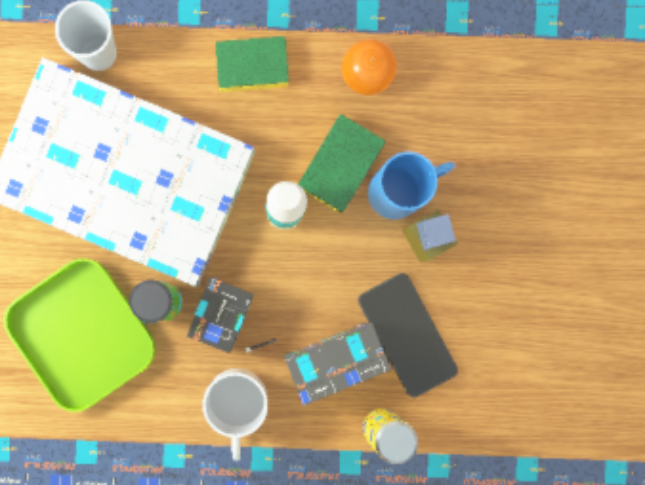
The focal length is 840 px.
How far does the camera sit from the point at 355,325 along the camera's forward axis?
45.34 inches

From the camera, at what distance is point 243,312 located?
1.073 metres

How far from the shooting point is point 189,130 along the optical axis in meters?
1.103

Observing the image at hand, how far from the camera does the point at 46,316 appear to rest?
1120 millimetres

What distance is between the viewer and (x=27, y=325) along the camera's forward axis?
3.665 feet

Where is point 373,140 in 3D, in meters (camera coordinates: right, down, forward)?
(0.066, -0.135, 1.144)

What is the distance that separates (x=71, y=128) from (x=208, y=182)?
0.635ft

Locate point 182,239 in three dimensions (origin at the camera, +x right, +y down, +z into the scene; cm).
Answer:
(-18.4, -0.4, 109.2)

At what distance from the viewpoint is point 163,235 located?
1.090m

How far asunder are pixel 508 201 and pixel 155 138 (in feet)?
1.593

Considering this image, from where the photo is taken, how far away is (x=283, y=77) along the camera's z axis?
1.141m

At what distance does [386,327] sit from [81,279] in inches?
16.69

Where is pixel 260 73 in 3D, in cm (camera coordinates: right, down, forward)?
(-8.4, -22.4, 114.0)

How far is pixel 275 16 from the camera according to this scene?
6.054 feet

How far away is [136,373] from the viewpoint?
3.600ft

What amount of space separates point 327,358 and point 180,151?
1.085 ft
